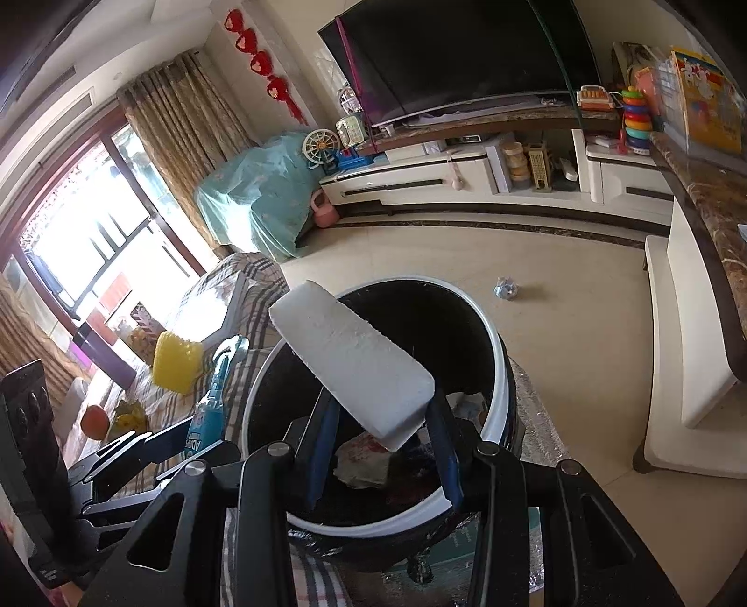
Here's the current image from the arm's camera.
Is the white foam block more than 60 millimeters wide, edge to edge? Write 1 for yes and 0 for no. 0
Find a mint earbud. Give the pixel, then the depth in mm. not found
